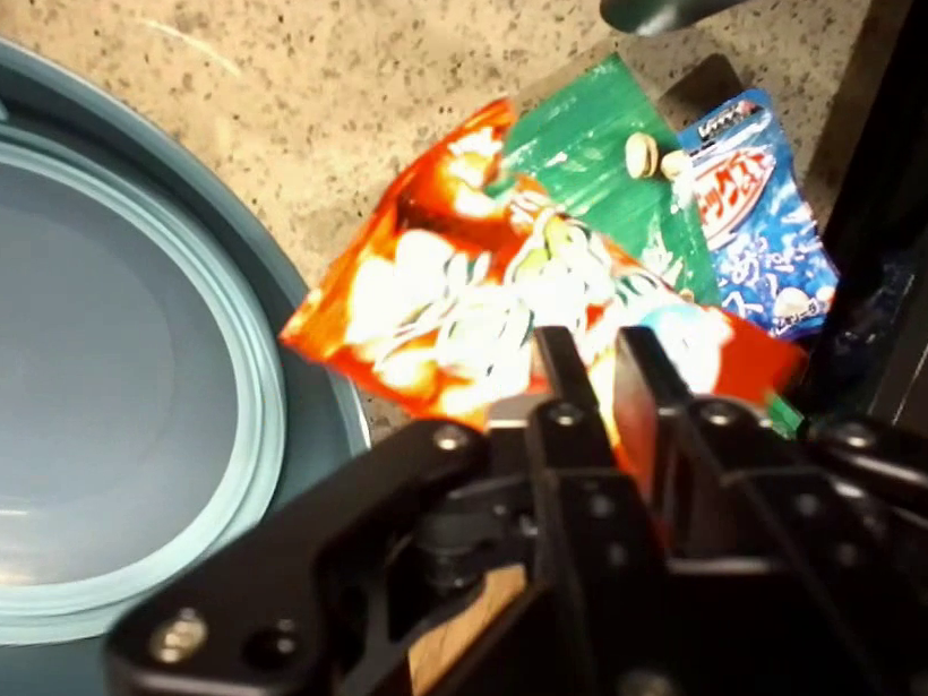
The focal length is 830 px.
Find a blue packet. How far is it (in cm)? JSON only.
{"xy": [762, 218], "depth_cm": 35.2}
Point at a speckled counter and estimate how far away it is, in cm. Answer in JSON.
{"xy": [300, 32], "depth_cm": 32.5}
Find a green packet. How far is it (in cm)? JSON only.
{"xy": [589, 162], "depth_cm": 33.1}
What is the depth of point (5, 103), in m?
0.258
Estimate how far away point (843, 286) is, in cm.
37.1
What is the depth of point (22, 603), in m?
0.347
